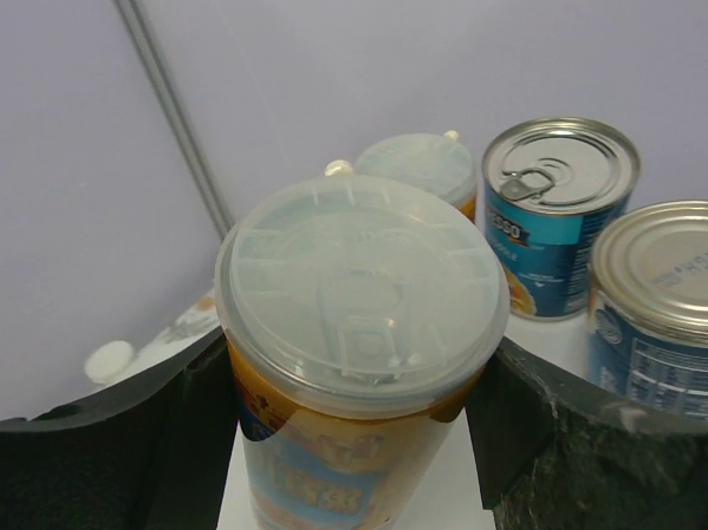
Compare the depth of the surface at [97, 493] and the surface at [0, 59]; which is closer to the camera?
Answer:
The surface at [97, 493] is nearer.
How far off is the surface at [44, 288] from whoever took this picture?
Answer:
Estimated at 70.4 cm.
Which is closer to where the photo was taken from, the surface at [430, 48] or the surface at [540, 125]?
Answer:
Closer: the surface at [540, 125]
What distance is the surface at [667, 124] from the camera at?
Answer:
It's 39.7 cm away.
